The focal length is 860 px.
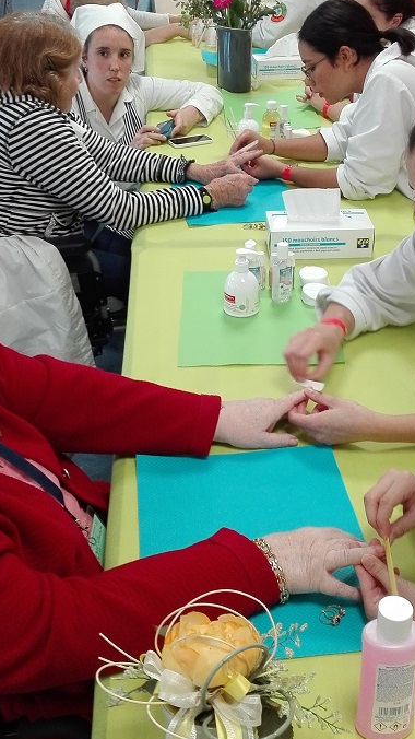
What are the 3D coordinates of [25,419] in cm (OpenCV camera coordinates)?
(-32, 9, 155)

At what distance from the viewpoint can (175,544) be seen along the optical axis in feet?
4.33

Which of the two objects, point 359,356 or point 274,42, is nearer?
point 359,356

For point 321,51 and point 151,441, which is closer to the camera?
point 151,441

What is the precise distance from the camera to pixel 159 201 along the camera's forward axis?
7.95 feet

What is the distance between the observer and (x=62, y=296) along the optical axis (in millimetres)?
2238

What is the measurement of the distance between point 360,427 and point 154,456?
366 mm

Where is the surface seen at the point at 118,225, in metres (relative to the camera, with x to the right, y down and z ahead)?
(-0.25, -0.40, 2.38)

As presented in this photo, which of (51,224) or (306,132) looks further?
(306,132)

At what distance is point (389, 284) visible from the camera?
1.81 m

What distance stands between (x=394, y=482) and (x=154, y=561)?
37 centimetres

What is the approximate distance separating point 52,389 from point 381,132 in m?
1.36

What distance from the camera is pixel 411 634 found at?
0.95 meters

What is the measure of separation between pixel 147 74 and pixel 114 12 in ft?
3.63

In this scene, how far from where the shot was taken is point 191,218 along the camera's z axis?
2.46 meters

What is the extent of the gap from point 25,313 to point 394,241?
99 centimetres

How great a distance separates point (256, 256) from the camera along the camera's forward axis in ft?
6.41

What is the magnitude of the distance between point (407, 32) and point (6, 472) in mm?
1822

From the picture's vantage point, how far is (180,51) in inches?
165

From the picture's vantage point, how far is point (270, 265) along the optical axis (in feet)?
6.66

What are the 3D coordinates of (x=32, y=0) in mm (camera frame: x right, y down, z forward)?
(-1862, -3908, 8944)

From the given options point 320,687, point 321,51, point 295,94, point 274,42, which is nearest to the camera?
point 320,687

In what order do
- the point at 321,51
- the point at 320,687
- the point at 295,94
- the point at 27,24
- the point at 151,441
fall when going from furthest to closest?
the point at 295,94 > the point at 321,51 > the point at 27,24 > the point at 151,441 > the point at 320,687
